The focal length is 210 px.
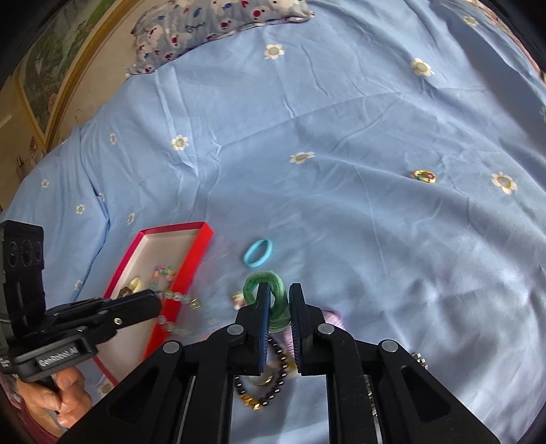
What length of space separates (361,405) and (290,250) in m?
0.20

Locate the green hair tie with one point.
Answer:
(276, 292)

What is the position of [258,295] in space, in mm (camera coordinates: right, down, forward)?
(-10, 32, 106)

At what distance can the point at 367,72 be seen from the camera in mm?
298

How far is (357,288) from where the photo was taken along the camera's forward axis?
0.17 metres

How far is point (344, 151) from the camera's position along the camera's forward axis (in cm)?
30.8

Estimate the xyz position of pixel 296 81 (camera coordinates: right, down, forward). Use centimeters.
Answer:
(4.0, -32.8, 36.1)

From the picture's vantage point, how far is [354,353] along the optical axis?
0.209ft

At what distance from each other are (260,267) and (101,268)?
60.8cm

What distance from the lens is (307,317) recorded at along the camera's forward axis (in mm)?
89

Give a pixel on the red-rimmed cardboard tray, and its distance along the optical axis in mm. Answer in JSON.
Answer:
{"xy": [191, 259], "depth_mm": 276}

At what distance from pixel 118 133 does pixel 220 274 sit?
2.062 feet

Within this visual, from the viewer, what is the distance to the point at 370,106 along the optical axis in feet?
1.02

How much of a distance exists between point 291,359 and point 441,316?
12.9cm

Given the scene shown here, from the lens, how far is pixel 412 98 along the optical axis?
10.70 inches

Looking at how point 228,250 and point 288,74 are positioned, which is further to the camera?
point 288,74

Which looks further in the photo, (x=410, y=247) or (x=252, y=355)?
(x=410, y=247)

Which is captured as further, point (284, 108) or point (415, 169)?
point (284, 108)

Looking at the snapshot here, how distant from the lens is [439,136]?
0.24 meters
